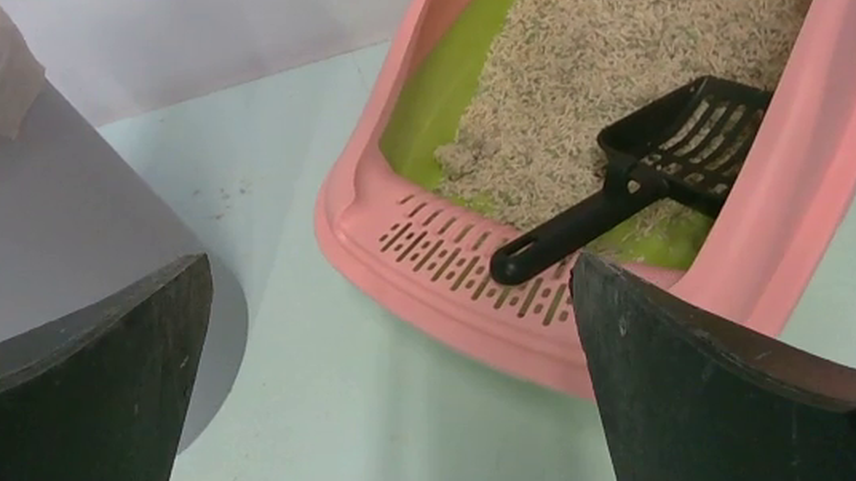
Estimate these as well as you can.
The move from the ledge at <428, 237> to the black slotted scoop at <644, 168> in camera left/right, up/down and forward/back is 5 inches right, 2 inches up and 0 inches back.
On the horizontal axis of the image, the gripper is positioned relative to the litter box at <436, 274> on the left.
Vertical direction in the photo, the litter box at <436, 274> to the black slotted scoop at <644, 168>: up.
